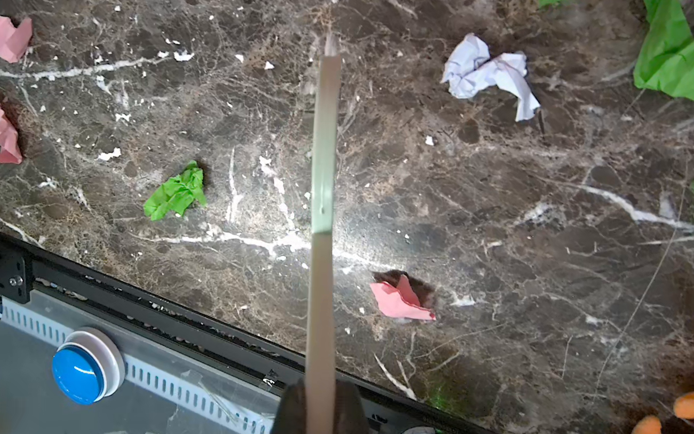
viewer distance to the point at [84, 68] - 33.8 centimeters
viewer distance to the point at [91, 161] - 36.7 centimeters
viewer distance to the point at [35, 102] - 36.1 centimeters
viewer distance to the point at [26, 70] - 35.2 centimeters
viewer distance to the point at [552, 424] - 34.1 centimeters
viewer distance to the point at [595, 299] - 30.4 centimeters
